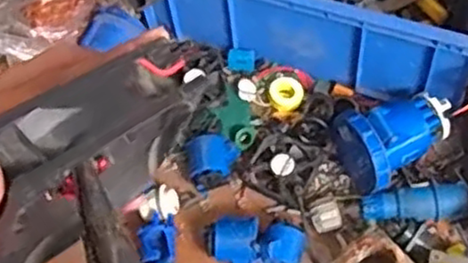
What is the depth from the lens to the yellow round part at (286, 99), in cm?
95.0
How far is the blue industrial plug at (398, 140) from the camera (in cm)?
88.1
